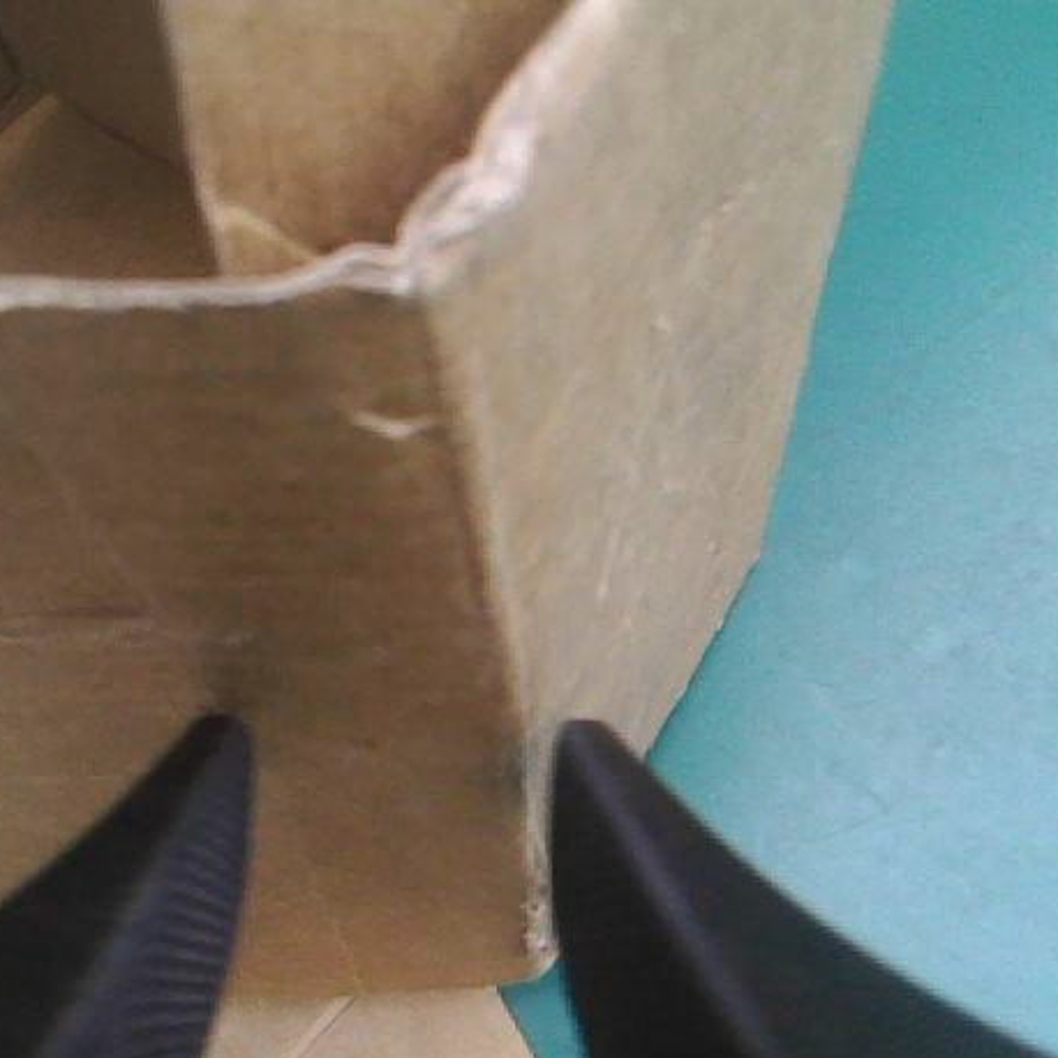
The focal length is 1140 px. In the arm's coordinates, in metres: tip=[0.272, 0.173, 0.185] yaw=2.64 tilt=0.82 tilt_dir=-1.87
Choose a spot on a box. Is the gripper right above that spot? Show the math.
Box: at (310, 368)
Going straight down, the gripper lands at: (437, 838)
Gap right in the image ≈ 0.003 m
Gap up in the image ≈ 0.021 m
Image right, in the arm's axes = (cos(yaw), sin(yaw)) = (cos(2.64), sin(2.64)) = (-0.877, 0.481)
Image up, in the arm's axes = (-sin(yaw), cos(yaw)) = (-0.481, -0.877)
Move = gap right × image right + gap up × image up = 0.003 × (-0.877, 0.481) + 0.021 × (-0.481, -0.877) = (-0.013, -0.017) m
New position = tip + move = (0.272, 0.173) + (-0.013, -0.017) = (0.259, 0.156) m
Length of the move = √((-0.013)² + (-0.017)²) = 0.021 m
Lined up (within 0.02 m)? 0.021 ≥ 0.02, so no
